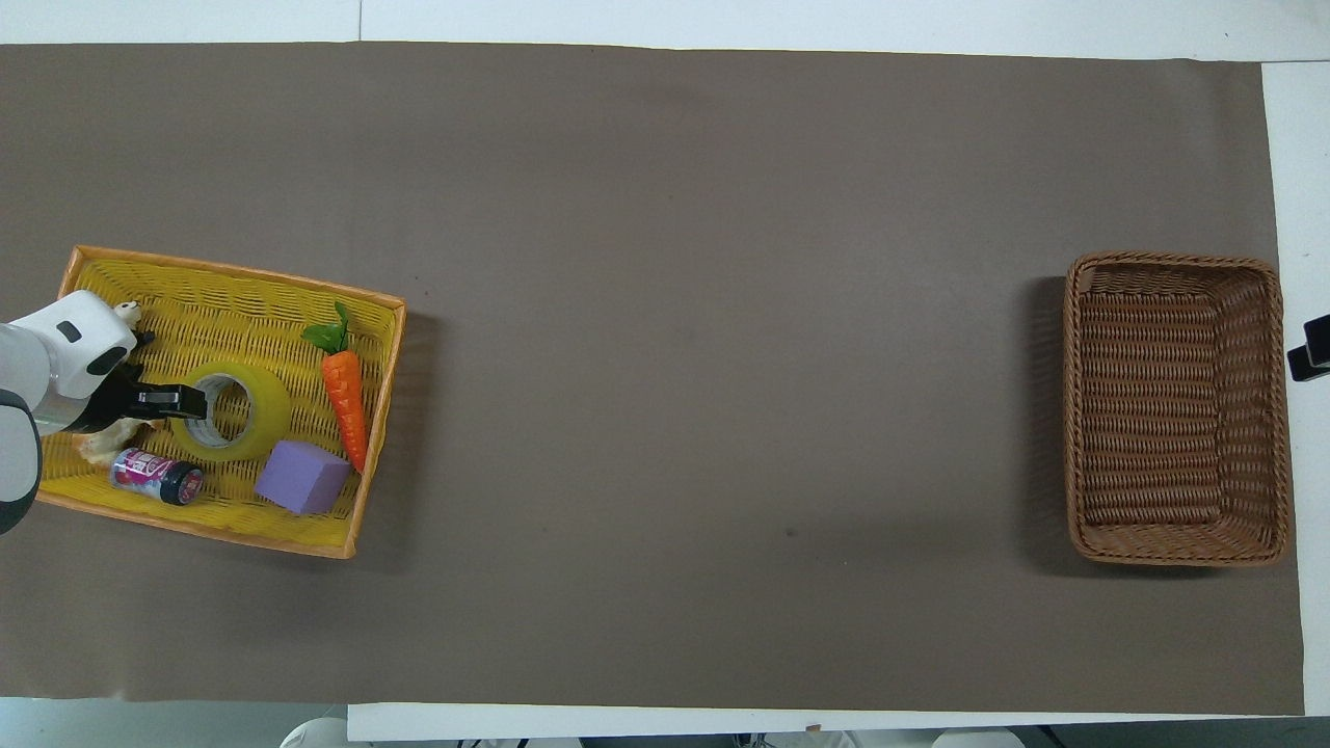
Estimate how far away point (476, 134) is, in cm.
88.0
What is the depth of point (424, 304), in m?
0.858
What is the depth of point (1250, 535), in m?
0.799
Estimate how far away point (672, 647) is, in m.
0.823
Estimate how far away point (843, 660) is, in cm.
82.0
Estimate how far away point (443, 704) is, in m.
0.821
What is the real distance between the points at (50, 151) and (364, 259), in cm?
42.2
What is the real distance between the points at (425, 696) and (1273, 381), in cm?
102.1
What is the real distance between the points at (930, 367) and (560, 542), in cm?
48.7
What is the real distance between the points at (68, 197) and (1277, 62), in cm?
151.1
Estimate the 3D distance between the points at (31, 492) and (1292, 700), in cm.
125.3
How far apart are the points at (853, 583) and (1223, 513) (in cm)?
43.0
